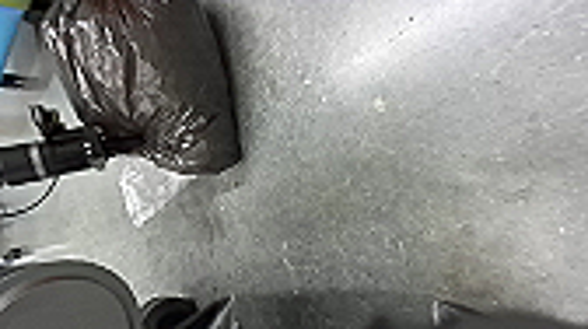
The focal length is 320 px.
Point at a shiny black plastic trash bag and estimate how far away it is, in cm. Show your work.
Pixel: (134, 47)
Opposite edges: (68, 87), (225, 87)
Span in the image = 225 - 68 = 157 px
Physical span ~ 22.8 cm
Distance from the camera = focal length * physical span / span in the image = 320 * 22.8 / 157 = 46.5 cm
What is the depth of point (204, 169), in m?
0.52
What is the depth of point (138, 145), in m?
0.50
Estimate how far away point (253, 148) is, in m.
0.53
